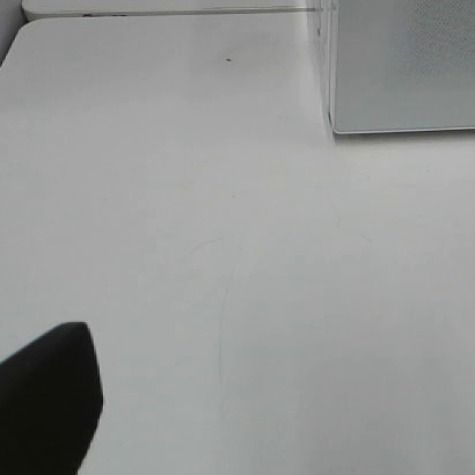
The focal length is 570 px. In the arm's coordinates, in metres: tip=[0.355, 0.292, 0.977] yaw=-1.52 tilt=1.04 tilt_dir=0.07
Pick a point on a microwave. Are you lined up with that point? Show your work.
Microwave: pixel (422, 52)
Going straight down, the gripper lands: below the image
Gap right in the image ≈ 0.084 m
Gap up in the image ≈ 0.363 m
Image right, in the arm's axes = (cos(yaw), sin(yaw)) = (cos(-1.52), sin(-1.52)) = (0.051, -0.999)
Image up, in the arm's axes = (-sin(yaw), cos(yaw)) = (0.999, 0.051)
Move = gap right × image right + gap up × image up = 0.084 × (0.051, -0.999) + 0.363 × (0.999, 0.051) = (0.367, -0.065) m
Target = tip + move = (0.355, 0.292) + (0.367, -0.065) = (0.722, 0.227) m
Distance to move = √(0.367² + (-0.065)²) = 0.373 m
Lined up (within 0.02 m)? 0.373 ≥ 0.02, so no
